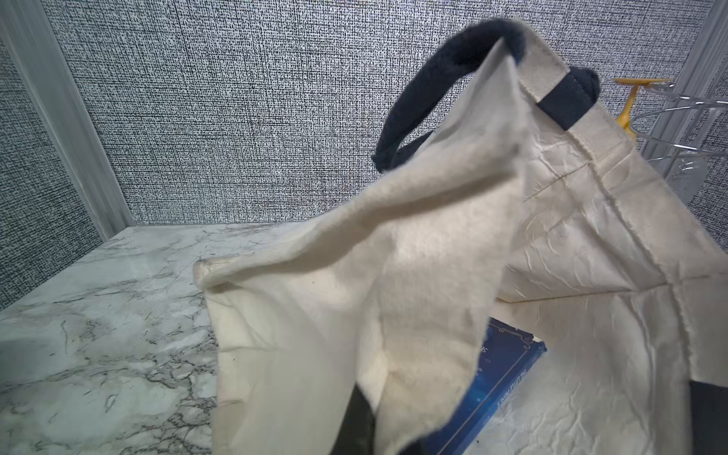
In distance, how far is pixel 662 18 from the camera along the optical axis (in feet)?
1.628

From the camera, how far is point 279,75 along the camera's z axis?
1.509ft

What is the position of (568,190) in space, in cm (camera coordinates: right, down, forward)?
(15.5, -3.0, 19.9)

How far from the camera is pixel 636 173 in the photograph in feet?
0.561

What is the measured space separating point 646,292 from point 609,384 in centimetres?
7.6

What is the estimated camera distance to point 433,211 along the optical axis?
0.222ft

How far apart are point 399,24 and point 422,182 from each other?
1.667 ft

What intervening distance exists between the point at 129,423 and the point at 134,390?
0.101 ft

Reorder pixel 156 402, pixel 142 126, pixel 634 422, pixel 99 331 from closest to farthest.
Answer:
pixel 634 422, pixel 156 402, pixel 99 331, pixel 142 126

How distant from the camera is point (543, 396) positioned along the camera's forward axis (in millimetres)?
219

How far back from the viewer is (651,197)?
0.563 ft

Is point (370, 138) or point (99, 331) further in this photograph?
point (370, 138)

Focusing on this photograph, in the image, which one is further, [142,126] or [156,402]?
[142,126]

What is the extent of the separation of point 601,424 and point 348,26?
1.875 ft

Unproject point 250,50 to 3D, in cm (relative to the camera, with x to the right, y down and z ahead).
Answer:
(-20.8, -29.0, 43.8)

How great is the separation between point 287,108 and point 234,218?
24.8 cm

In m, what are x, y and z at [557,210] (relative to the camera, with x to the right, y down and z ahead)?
(0.156, -0.016, 0.212)

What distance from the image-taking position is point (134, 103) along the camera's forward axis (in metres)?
0.446

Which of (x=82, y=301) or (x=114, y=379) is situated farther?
(x=82, y=301)

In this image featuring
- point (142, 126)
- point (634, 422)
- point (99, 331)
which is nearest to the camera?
point (634, 422)

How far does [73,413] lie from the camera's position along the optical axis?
21.3 cm

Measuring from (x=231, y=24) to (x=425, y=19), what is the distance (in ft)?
1.087

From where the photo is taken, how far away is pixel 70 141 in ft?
1.427
